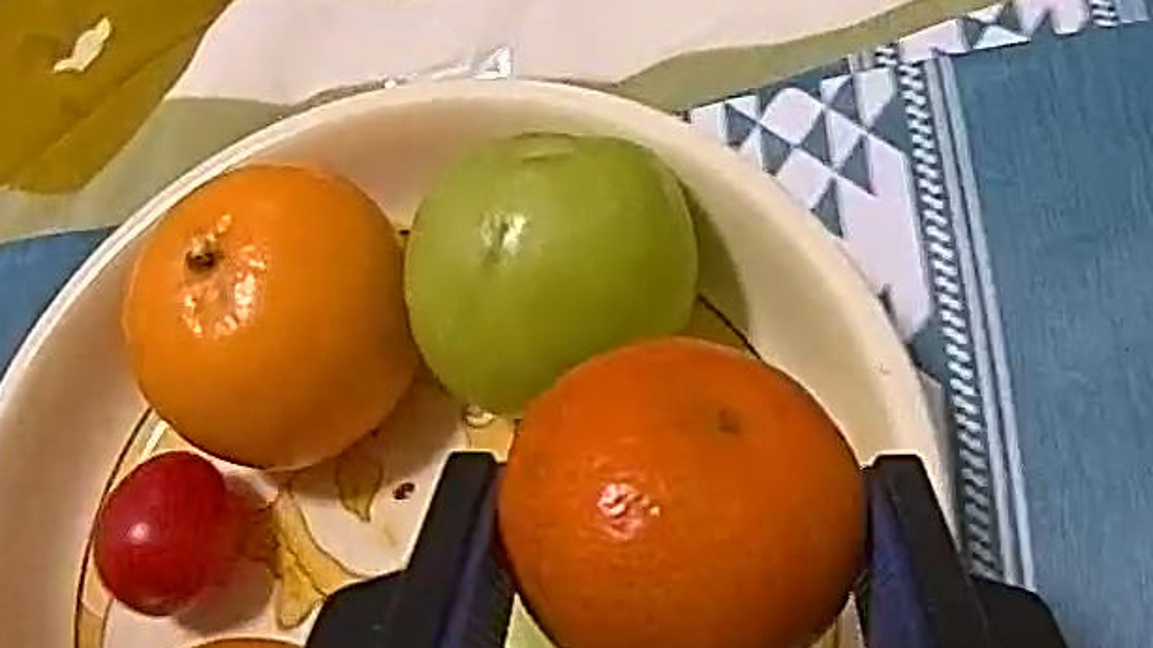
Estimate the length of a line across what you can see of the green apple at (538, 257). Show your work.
Physical size ≈ 5.3 cm
Endpoints: (411, 323), (680, 185)
Size in pixels = √((680 − 411)² + (323 − 185)²) = 302 px
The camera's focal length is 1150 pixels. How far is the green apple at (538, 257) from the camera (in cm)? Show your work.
Depth = focal length × physical size ÷ size in pixels = 1150 × 5.3 ÷ 302 = 20.2 cm
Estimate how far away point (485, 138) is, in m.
0.232
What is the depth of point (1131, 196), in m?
0.215
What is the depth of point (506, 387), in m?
0.195
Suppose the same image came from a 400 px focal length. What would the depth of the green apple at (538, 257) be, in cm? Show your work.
Depth = focal length × physical size ÷ size in pixels = 400 × 5.3 ÷ 302 = 7.0 cm
